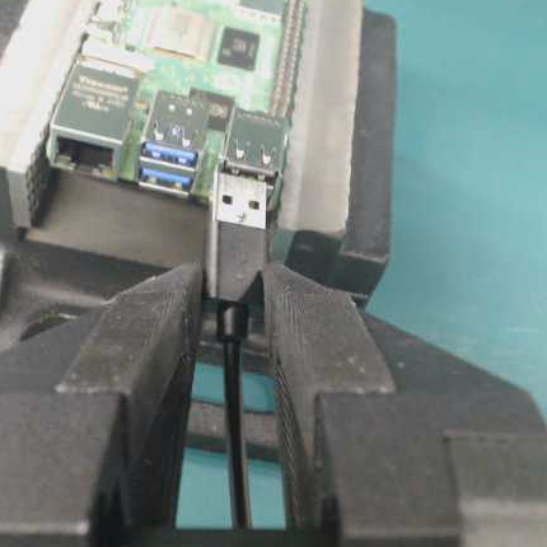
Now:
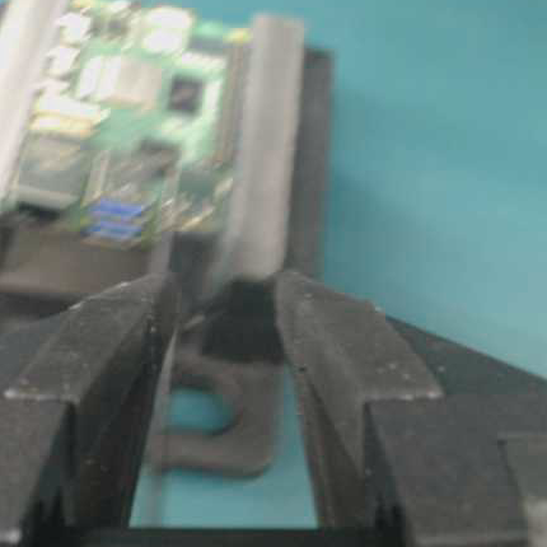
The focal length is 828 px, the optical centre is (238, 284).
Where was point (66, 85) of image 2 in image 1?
[112, 34]
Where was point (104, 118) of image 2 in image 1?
[154, 67]
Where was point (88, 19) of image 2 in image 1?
out of view
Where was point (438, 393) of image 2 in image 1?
on the gripper
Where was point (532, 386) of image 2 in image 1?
on the gripper
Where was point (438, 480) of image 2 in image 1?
on the gripper
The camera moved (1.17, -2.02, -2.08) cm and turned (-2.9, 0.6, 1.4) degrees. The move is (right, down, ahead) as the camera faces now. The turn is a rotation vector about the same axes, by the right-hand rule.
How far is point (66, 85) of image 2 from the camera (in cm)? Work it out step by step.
Same point in image 1: (112, 34)
Lens distortion: small
With the camera's turn undone = (112, 34) rotated by (2.9, -0.6, -1.4) degrees = (94, -10)
Parallax in y = -10 - 85 = -95 px
Pixels from centre = -10 - 284 = -294 px
Depth = (focal length * move down - pixels from centre * move ahead) / parallax = (828 * (-2.02) - (-294) * (-2.08)) / (-95) = (-1672.56 - 611.52) / (-95) = -2284.08 / (-95) = 24.0 cm
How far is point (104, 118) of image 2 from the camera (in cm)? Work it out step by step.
Same point in image 1: (154, 67)
Lens distortion: small
With the camera's turn undone = (154, 67) rotated by (2.9, -0.6, -1.4) degrees = (138, 24)
Parallax in y = 24 - 118 = -94 px
Pixels from centre = 24 - 284 = -260 px
Depth = (focal length * move down - pixels from centre * move ahead) / parallax = (828 * (-2.02) - (-260) * (-2.08)) / (-94) = (-1672.56 - 540.8) / (-94) = -2213.36 / (-94) = 23.5 cm
